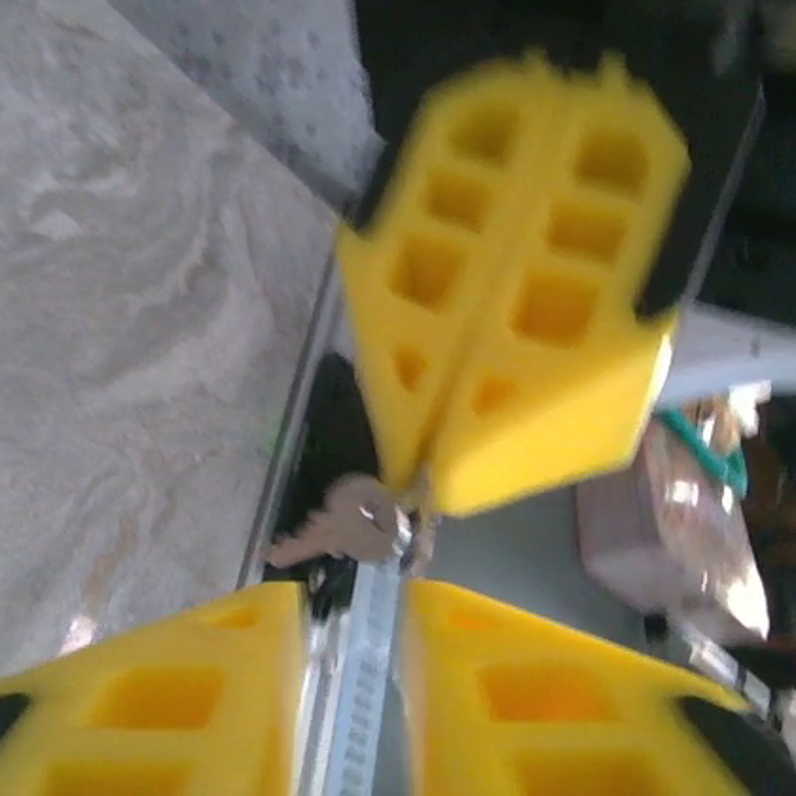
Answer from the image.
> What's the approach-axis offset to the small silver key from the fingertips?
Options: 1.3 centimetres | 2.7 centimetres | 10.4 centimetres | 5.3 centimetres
2.7 centimetres
